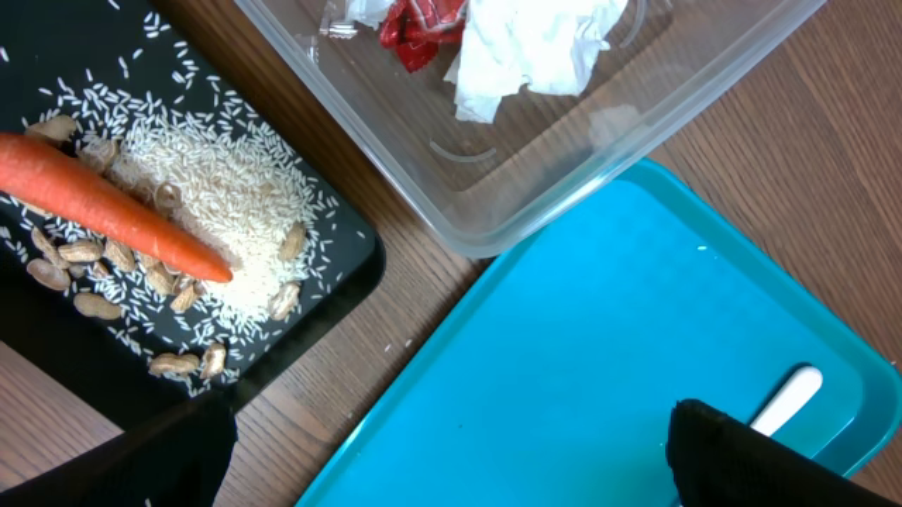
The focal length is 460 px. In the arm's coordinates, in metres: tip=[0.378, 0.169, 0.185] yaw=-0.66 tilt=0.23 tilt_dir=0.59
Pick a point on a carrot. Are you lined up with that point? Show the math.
Carrot: at (45, 178)
Where the gripper would land: (429, 235)
Error right in the picture ≈ -0.192 m
Error up in the picture ≈ 0.037 m
Picture right, in the arm's axes = (cos(yaw), sin(yaw)) = (cos(-0.66), sin(-0.66)) = (0.790, -0.613)
Picture up, in the arm's axes = (-sin(yaw), cos(yaw)) = (0.613, 0.790)
Move = error right * picture right + error up * picture up = -0.192 * (0.790, -0.613) + 0.037 * (0.613, 0.790) = (-0.129, 0.147) m
Target = tip + move = (0.378, 0.169) + (-0.129, 0.147) = (0.249, 0.316) m
Distance to move = sqrt((-0.129)^2 + 0.147^2) = 0.196 m
Lined up (within 0.02 m)? 0.196 >= 0.02, so no
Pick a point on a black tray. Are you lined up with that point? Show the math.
Black tray: at (66, 37)
Where the gripper would land: (429, 235)
Error right in the picture ≈ -0.190 m
Error up in the picture ≈ 0.107 m
Picture right, in the arm's axes = (cos(yaw), sin(yaw)) = (cos(-0.66), sin(-0.66)) = (0.790, -0.613)
Picture up, in the arm's axes = (-sin(yaw), cos(yaw)) = (0.613, 0.790)
Move = error right * picture right + error up * picture up = -0.190 * (0.790, -0.613) + 0.107 * (0.613, 0.790) = (-0.085, 0.201) m
Target = tip + move = (0.378, 0.169) + (-0.085, 0.201) = (0.293, 0.370) m
Distance to move = sqrt((-0.085)^2 + 0.201^2) = 0.218 m
Lined up (within 0.02 m)? 0.218 >= 0.02, so no
